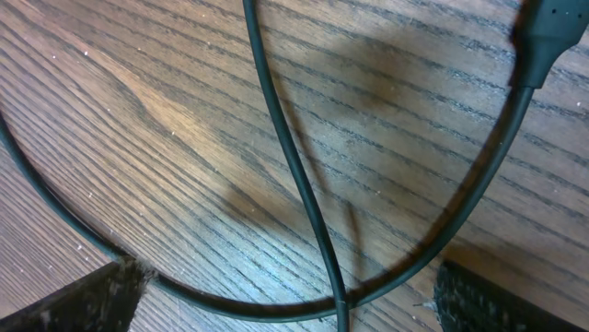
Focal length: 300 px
- How far past the fingertips, in the pointing direction, is the plug? In millimeters, please. Answer in JSON.
- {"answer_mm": 10}
- How far left or right should I steer the arm to line up with the plug? In millimeters, please. Answer in JSON. Count right as positive.
- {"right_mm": 65}
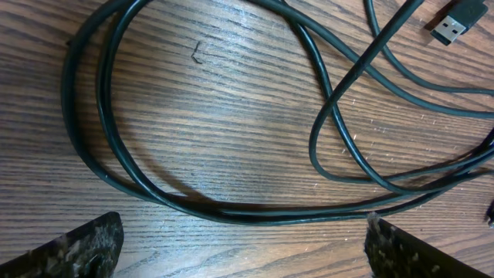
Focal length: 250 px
- How far past the fingertips, in the pointing direction, is the black plug at pixel (457, 24)? In millimeters, please. Answer in JSON.
- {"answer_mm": 78}
- How far left or right should I steer the arm to line up with the black plug at pixel (457, 24)? In millimeters, please. Answer in JSON. Count right as positive.
- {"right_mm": 114}
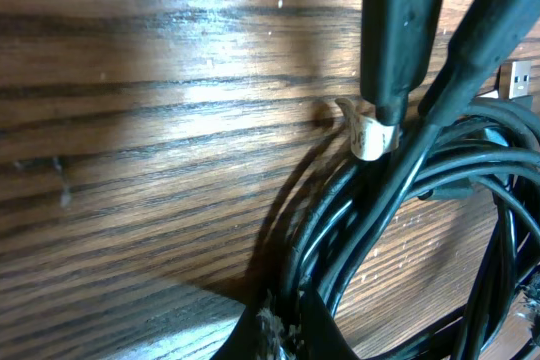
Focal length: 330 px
- How far past the fingertips, in the pointing direction, is the small connector at pixel (514, 69)? In millimeters, please. Answer in JSON.
- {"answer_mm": 56}
- How far left or right should I steer the arm to line up with the small connector at pixel (514, 69)? In millimeters, please. Answer in JSON. Count right as positive.
- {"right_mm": 84}
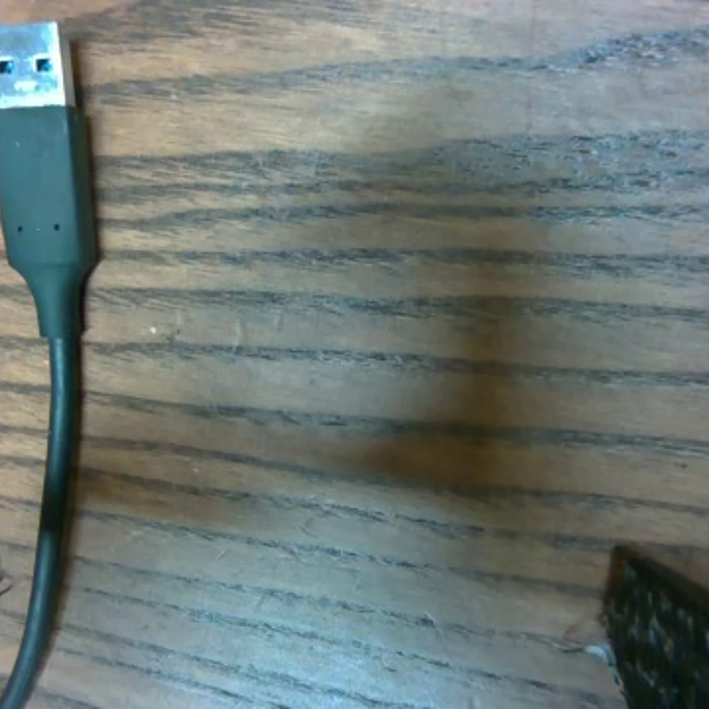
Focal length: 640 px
- How far past the fingertips, in the pointing direction, is the silver USB plug? In millimeters, please. Answer in JSON.
- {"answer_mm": 37}
- How far left or right should I steer the arm to line up with the silver USB plug? In millimeters, please. Answer in JSON. Count right as positive.
- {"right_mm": -43}
